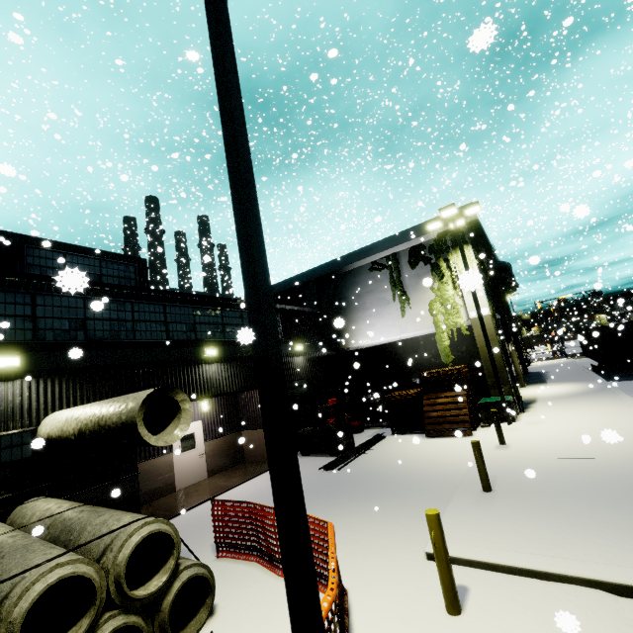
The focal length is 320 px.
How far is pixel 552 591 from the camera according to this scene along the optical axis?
4.52 m

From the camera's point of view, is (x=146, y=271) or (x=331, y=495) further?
(x=146, y=271)

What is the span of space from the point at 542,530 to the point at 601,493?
212cm

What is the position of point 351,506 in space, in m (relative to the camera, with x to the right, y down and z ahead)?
(0.95, 5.13, 8.52)

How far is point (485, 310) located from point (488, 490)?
5.03 meters

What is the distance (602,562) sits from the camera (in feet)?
15.4

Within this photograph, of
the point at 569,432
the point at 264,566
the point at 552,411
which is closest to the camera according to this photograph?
the point at 264,566

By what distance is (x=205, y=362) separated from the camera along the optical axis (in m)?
13.0

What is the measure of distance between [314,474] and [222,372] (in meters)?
5.54

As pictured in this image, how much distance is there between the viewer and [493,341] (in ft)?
51.5

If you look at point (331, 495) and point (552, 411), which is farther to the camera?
point (552, 411)

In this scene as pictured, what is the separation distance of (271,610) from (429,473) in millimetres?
6455

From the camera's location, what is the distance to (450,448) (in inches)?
479

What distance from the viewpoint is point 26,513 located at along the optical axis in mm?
7012

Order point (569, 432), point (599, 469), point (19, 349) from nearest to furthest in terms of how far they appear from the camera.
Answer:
point (599, 469)
point (19, 349)
point (569, 432)

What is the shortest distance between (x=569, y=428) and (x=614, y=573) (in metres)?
8.66

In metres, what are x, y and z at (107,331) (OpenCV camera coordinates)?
(-6.89, 0.50, 10.42)

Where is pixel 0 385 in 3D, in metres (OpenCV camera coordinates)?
(-7.98, 1.74, 8.00)

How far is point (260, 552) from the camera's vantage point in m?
6.59

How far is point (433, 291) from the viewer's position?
58.7 ft

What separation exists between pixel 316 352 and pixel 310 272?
576 centimetres

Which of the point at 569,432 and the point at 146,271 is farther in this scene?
the point at 146,271

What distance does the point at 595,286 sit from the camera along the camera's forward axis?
6883 millimetres
